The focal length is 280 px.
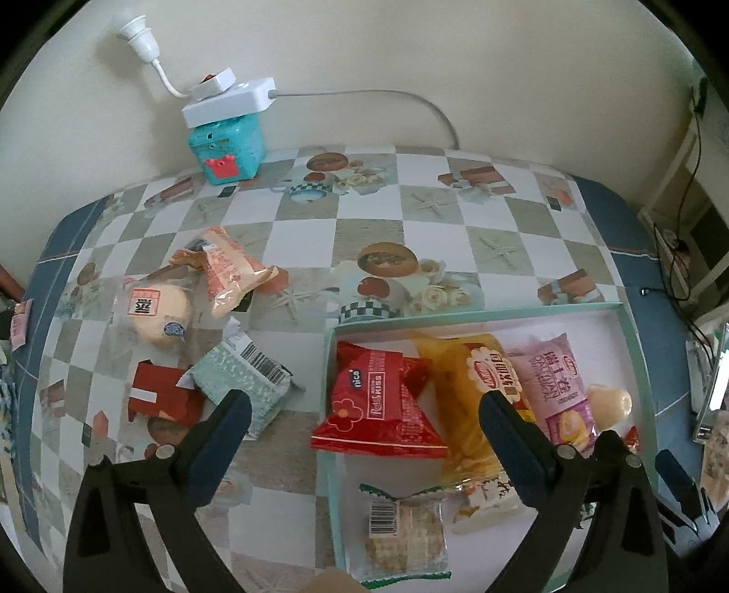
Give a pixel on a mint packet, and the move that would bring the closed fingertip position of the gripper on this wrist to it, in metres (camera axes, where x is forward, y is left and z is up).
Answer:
(246, 383), offset (0.039, 0.077, -0.011)

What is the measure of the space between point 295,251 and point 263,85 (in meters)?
0.197

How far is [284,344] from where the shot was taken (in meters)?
0.213

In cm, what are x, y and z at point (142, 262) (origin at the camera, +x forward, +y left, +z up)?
(25.7, 26.8, 6.2)

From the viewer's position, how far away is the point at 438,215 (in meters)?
0.274

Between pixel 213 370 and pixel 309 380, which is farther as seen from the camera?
pixel 309 380

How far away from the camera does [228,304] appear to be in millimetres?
199

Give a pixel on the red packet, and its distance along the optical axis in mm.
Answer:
[378,406], 146 mm

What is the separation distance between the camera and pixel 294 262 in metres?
0.248

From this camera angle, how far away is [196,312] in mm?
226

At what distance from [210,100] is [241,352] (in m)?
0.280

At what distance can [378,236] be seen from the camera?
0.854ft

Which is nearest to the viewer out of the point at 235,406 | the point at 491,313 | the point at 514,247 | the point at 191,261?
the point at 235,406

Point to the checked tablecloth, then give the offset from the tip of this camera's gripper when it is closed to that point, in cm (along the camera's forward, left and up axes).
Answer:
(300, 228), offset (13.7, 6.3, 12.0)

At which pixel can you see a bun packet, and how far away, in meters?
[157,314], 0.182 meters

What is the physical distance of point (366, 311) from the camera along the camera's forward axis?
225 mm

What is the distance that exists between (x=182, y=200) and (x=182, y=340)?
0.221m

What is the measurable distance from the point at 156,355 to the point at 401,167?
0.343 metres

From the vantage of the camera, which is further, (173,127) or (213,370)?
(173,127)

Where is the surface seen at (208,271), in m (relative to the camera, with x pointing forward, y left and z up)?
(0.196, 0.123, 0.034)

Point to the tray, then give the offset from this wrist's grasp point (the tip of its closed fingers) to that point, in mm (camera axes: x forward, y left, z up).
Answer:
(474, 315), offset (62, -81, 33)

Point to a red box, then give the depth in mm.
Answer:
(160, 401), 164 mm

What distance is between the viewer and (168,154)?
0.312m
